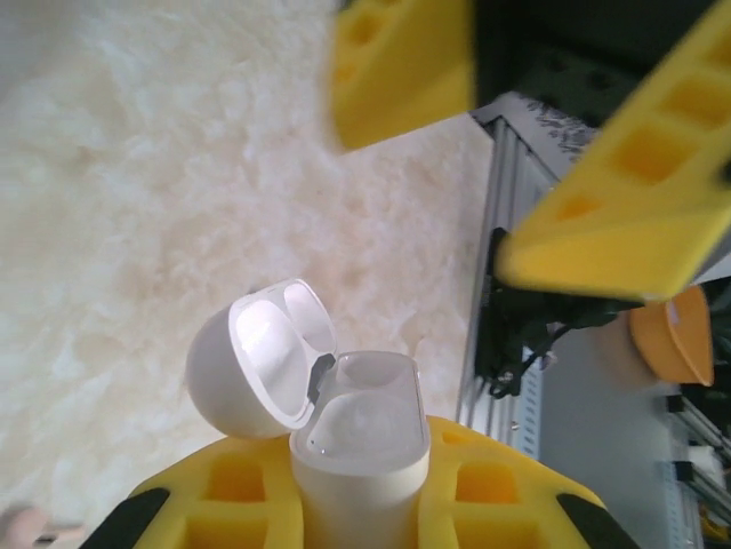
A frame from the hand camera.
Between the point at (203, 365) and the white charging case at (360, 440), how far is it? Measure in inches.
Around 1.0 in.

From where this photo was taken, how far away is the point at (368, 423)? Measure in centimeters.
Around 7.3 cm.

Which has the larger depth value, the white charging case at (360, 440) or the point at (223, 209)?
The point at (223, 209).

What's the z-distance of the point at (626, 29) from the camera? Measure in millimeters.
Around 122 mm.

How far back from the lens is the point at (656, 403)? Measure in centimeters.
Around 73.4 cm.

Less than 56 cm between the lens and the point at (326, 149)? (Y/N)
Y.

